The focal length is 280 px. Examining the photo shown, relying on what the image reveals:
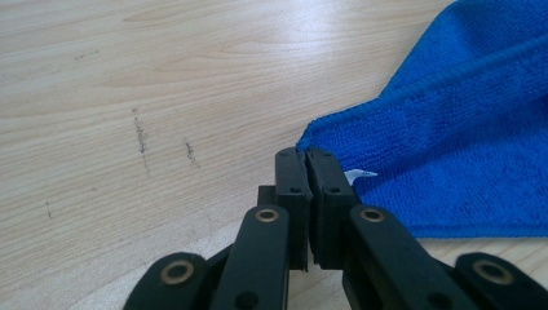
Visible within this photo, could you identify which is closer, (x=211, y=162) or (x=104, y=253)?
(x=104, y=253)

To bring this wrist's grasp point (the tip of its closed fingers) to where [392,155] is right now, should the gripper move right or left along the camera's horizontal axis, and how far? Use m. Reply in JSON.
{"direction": "right", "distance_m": 0.039}

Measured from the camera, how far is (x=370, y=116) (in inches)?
4.33

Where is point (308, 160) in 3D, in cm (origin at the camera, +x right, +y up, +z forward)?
(1.2, -0.2, 9.8)

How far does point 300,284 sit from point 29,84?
7.04 inches

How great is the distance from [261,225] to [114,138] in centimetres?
10.9

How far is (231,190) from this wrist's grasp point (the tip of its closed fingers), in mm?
34

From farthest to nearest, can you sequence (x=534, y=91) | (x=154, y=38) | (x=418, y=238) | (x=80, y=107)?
(x=154, y=38)
(x=80, y=107)
(x=534, y=91)
(x=418, y=238)

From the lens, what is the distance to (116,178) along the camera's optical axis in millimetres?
129

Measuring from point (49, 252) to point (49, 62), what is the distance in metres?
0.117

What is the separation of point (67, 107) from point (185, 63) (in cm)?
6.7

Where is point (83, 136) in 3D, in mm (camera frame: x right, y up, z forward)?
(-96, 9, 140)

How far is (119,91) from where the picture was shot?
0.156m

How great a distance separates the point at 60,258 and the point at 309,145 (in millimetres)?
109

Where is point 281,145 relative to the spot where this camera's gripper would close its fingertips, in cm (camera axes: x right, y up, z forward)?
(-0.6, 1.2, 2.8)

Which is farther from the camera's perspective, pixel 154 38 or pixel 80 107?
pixel 154 38

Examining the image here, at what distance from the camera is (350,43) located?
0.608 feet

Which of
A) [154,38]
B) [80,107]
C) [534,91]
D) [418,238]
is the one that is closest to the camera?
[418,238]

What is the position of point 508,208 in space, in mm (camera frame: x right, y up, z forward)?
(89, -20, 106)

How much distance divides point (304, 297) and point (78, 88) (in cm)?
16.0

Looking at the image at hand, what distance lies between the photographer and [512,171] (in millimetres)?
121

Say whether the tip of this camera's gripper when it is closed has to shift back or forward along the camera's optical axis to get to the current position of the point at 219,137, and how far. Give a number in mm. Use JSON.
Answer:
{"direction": "forward", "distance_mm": 29}

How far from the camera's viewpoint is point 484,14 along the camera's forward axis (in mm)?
179

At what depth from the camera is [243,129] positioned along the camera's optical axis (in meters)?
0.146

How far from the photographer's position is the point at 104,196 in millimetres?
124

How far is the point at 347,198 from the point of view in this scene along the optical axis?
0.076 meters
